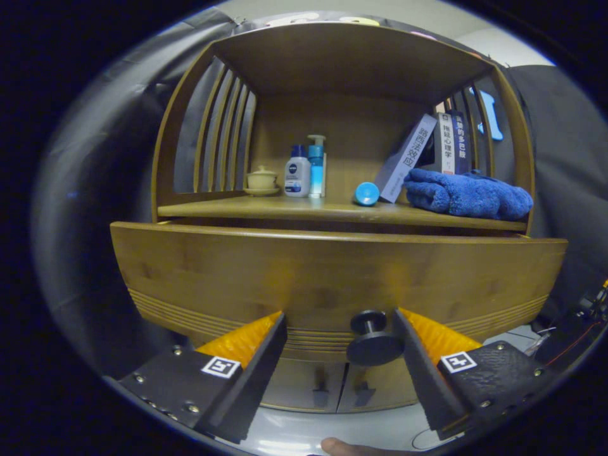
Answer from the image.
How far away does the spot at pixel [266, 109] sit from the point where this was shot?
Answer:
approx. 509 mm
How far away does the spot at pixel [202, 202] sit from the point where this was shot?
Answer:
approx. 320 mm
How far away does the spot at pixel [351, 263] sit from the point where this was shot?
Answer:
approx. 127 mm
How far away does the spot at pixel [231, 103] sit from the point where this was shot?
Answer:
approx. 364 mm
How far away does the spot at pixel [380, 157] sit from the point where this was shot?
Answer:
approx. 507 mm
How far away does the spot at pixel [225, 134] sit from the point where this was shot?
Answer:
approx. 381 mm
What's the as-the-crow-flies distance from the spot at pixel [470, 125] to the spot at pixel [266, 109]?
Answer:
approx. 535 mm
